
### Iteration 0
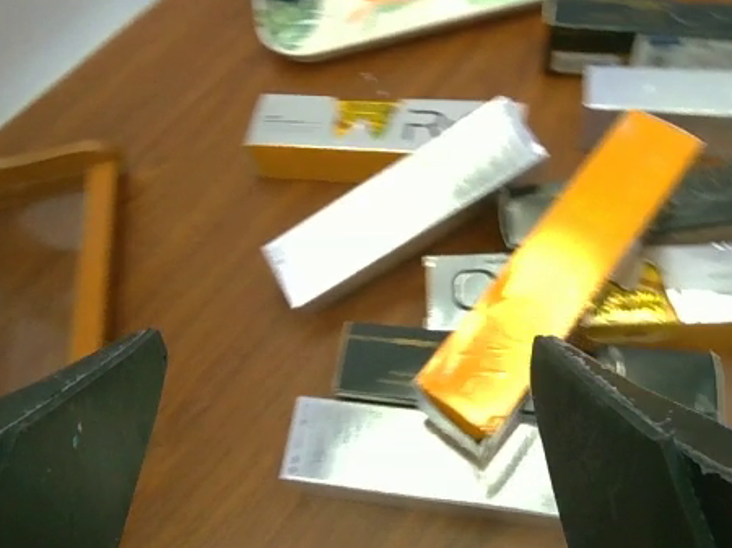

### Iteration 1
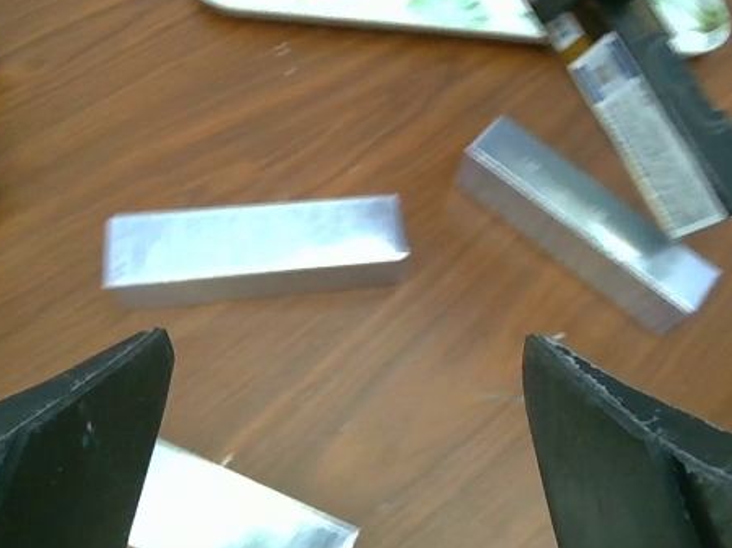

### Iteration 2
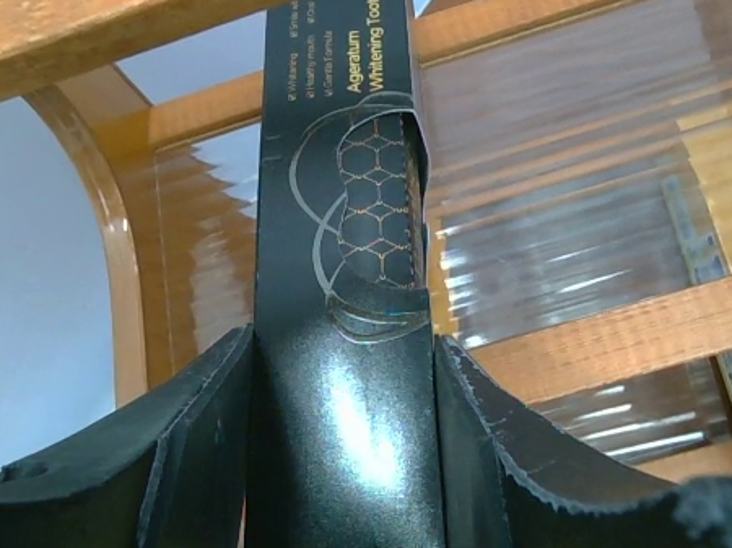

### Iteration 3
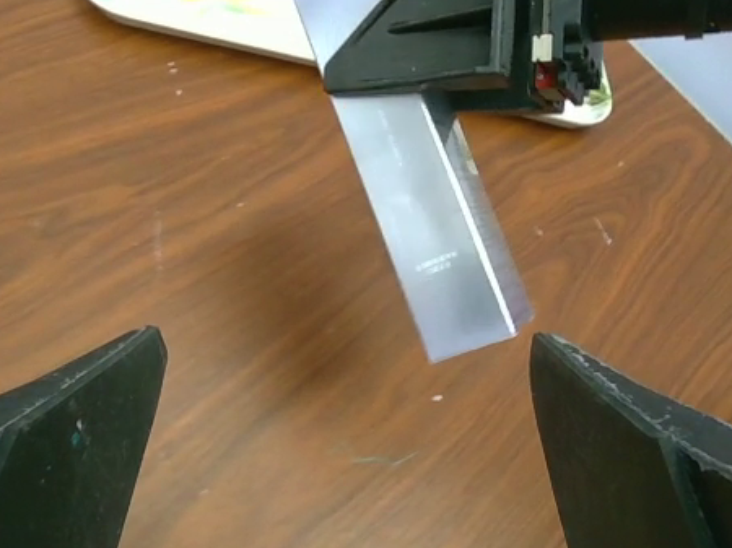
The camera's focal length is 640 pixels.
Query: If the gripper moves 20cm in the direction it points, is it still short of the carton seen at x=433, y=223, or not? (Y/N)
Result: N
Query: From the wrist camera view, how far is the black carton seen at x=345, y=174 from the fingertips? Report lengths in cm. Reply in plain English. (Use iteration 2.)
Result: Around 4.2cm, I'd say.
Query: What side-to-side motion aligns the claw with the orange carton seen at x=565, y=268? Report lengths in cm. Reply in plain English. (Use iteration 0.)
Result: It's 9.2cm right.
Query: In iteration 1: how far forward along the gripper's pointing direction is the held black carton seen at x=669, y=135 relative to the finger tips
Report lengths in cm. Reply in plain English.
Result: 19.1cm from the fingertips.
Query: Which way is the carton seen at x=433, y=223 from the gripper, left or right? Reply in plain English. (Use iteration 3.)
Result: Easy: right.
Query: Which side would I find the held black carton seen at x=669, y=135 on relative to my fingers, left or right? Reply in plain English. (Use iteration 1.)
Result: Right.
